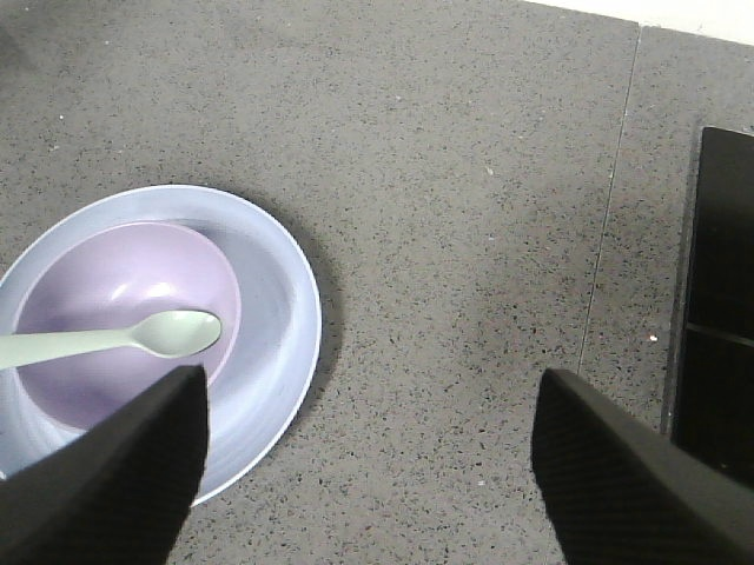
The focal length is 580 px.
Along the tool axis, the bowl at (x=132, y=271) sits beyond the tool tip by 28.5 cm.
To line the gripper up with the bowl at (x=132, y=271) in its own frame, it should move 17.2 cm to the left and 8.2 cm down.
